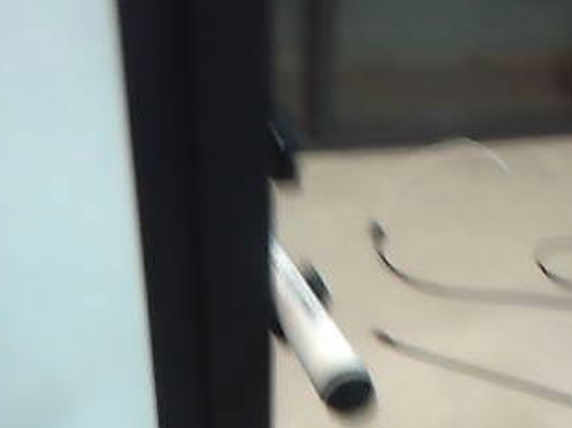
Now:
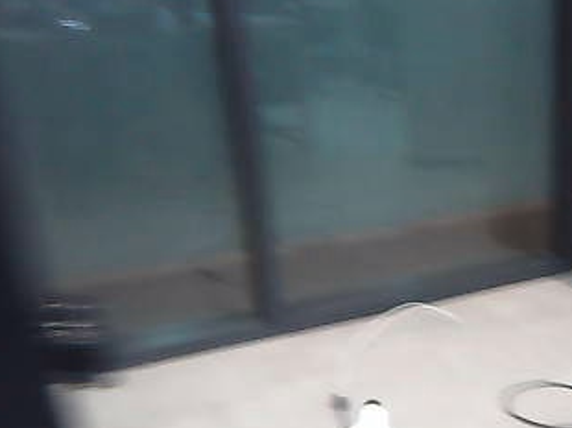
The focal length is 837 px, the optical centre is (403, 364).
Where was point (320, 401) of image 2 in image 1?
[359, 225]
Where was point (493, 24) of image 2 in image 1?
out of view
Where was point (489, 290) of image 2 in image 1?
[542, 139]
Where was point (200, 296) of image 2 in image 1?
hidden
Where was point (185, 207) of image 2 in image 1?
hidden
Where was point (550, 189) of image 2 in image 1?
out of view
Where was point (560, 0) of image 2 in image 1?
out of view
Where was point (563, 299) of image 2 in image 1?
out of view
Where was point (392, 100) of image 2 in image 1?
out of view
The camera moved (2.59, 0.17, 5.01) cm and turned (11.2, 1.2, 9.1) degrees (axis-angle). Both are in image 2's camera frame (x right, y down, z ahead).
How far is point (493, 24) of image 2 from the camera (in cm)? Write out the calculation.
Same point in image 1: out of view, so can't triangulate
Depth: about 236.2 cm
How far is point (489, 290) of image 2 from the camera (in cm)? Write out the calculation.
Same point in image 1: (542, 139)
Lens distortion: small
With the camera's turn undone = (542, 139) rotated by (-11.2, -1.2, -9.1) degrees = (496, 291)
Disparity in x = 496 - 489 = 7 px, too small to triangulate
Depth: about 275.6 cm
